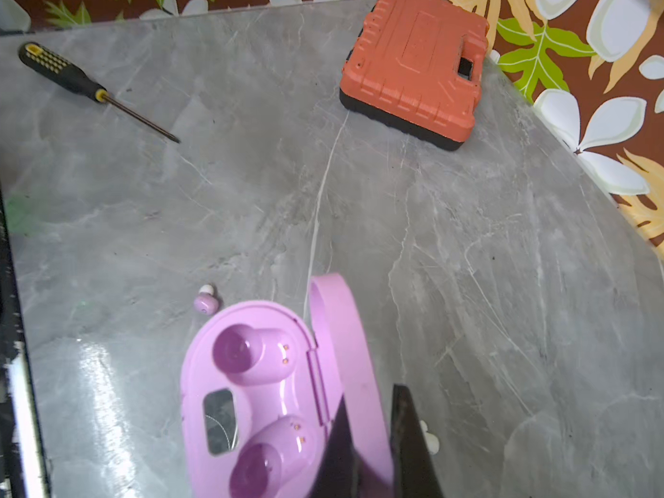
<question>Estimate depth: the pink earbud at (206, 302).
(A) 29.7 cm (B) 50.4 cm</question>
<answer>(A)</answer>
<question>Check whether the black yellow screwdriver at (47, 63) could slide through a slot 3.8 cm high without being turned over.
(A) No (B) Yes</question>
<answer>(B)</answer>
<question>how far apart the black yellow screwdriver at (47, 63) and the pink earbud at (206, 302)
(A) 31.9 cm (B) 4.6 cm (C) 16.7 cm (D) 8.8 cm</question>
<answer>(A)</answer>
